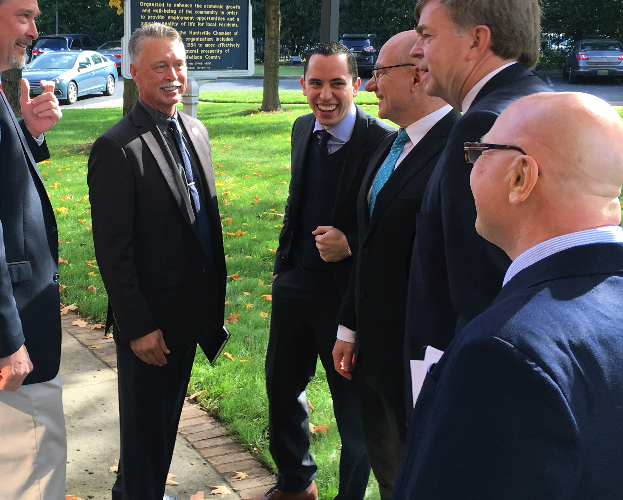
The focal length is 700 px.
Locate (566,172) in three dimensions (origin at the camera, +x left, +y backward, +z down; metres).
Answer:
(-0.47, -1.30, -0.14)

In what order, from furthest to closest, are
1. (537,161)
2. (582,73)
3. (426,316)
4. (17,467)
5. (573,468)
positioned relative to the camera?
1. (582,73)
2. (17,467)
3. (426,316)
4. (537,161)
5. (573,468)

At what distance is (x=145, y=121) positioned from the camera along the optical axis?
122 inches

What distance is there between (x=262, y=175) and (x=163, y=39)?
6.86 m

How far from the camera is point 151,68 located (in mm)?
3186

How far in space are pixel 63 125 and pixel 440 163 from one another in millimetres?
14839

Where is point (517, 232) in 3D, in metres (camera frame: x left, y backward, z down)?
(-0.40, -1.37, -0.03)

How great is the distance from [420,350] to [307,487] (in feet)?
5.23

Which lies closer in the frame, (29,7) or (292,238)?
(29,7)

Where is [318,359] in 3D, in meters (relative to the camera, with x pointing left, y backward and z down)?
(-0.05, -5.26, 0.82)

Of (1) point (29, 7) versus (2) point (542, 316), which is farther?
(1) point (29, 7)

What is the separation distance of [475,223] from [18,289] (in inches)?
68.9

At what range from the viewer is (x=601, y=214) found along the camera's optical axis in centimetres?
129

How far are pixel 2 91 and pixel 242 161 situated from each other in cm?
847

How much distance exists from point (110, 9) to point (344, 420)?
40392mm

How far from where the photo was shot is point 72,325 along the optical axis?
5707mm

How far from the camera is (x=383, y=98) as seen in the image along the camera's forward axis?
9.73 feet

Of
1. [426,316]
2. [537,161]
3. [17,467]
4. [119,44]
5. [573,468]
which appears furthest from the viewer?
[119,44]

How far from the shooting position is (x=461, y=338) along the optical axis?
4.14ft

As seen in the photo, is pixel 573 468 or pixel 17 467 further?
pixel 17 467

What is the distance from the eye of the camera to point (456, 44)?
7.37 feet

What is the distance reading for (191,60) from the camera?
6.28m

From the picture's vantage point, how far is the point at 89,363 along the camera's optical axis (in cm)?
496
